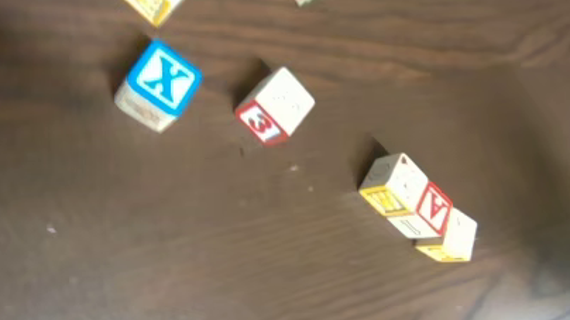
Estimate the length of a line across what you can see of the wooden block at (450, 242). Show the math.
Real size ≈ 4.1 cm
Edge pixels: (433, 258), (474, 221)
Size in pixels = √((474 − 433)² + (258 − 221)²) = 55 px
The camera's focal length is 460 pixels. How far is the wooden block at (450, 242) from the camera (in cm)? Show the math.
Depth = focal length × real size / size in pixels = 460 × 4.1 / 55 = 34.3 cm
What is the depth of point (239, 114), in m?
0.280
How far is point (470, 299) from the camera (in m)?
0.379
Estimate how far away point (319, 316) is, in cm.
29.7
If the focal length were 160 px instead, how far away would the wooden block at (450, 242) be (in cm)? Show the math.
Depth = focal length × real size / size in pixels = 160 × 4.1 / 55 = 11.9 cm
